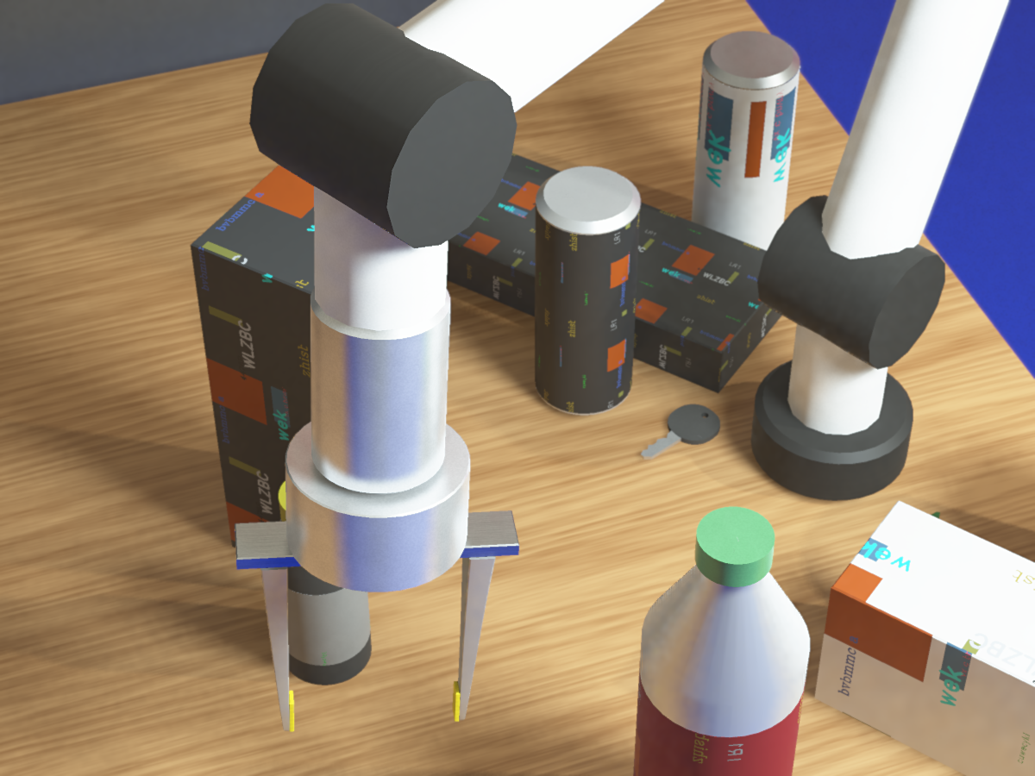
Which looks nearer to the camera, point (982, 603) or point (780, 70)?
point (982, 603)

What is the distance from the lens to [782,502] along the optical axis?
3.663 ft

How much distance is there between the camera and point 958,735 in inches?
38.43

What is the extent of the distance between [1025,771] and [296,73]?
18.59 inches

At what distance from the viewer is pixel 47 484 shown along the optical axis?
1127 mm

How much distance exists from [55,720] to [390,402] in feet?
1.063

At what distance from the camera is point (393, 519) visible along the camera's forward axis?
80.5 cm

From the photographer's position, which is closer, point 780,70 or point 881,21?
point 780,70

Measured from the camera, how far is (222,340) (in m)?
0.988

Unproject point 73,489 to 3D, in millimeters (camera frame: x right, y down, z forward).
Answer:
(-231, 53, 1124)

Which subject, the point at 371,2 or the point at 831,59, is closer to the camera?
the point at 371,2

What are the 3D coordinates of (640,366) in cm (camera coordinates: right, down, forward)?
(6.8, -1.2, 119.2)

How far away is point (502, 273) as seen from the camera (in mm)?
1213

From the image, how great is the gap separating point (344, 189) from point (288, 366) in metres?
0.257

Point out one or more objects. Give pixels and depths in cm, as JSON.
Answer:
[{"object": "bottle", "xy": [722, 660], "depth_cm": 83.8}]

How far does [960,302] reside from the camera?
1230 millimetres

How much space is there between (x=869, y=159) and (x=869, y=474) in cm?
17.6

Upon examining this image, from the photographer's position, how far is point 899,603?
37.81 inches
